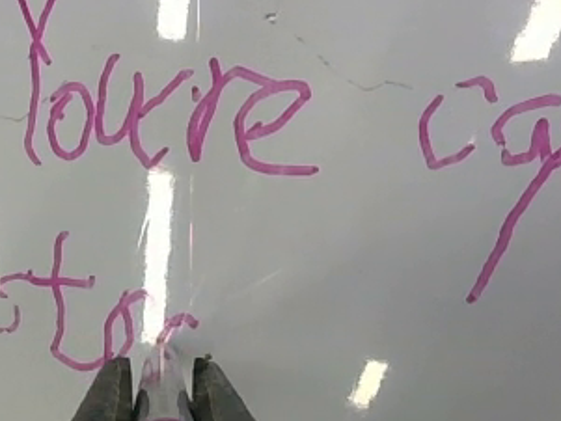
1. The point at (114, 209) is how far from the camera?
~22.0 cm
2. what is distance of the point at (164, 69) to the camera
~21.0 cm
3. How far is the point at (164, 69) to the point at (4, 66)?
~5.5 cm
4. how far away is the point at (498, 295) from the camera in this shot
~19.2 cm
5. Which is closest to the camera between the point at (4, 66) and the point at (384, 86)?
the point at (384, 86)
